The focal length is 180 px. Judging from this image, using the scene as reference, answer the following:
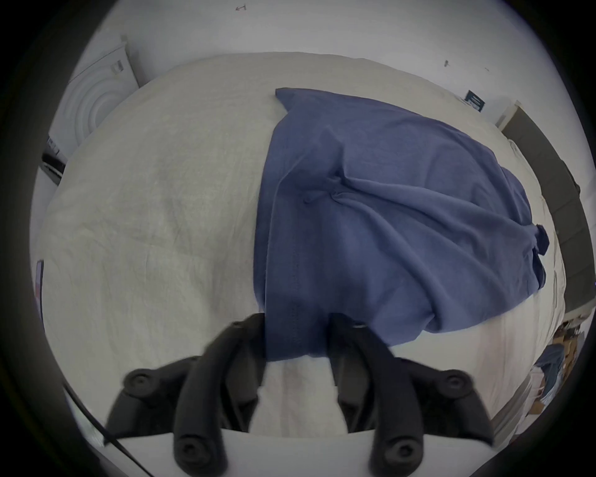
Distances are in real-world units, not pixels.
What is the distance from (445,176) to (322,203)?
21.1 cm

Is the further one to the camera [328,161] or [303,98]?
[303,98]

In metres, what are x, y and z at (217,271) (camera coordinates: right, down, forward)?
(-0.059, 0.024, 0.119)

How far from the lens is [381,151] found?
0.663ft

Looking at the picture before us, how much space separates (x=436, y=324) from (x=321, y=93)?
0.387 metres

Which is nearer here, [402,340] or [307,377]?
[307,377]

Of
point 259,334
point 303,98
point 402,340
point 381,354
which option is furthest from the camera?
point 303,98

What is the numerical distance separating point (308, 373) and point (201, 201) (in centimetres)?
16.4

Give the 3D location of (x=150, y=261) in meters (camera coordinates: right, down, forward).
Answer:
(-0.129, 0.019, 0.117)

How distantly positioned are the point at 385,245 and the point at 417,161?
15.3 cm

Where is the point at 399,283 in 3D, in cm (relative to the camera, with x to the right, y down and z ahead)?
(9.7, 4.3, 15.0)

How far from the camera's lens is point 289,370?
4.07 inches

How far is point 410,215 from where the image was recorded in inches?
6.86

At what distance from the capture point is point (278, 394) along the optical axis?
0.096m

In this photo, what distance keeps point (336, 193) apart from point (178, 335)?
192 millimetres

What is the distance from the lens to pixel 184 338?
0.100m

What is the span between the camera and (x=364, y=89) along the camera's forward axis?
0.251 meters

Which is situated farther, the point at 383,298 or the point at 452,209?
the point at 452,209

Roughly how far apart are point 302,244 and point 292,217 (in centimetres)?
2.7

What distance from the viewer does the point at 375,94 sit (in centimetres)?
24.6

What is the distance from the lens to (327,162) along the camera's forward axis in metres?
0.175

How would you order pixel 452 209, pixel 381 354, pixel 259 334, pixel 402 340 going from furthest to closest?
1. pixel 452 209
2. pixel 402 340
3. pixel 259 334
4. pixel 381 354

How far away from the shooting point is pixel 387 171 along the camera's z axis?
7.48 inches
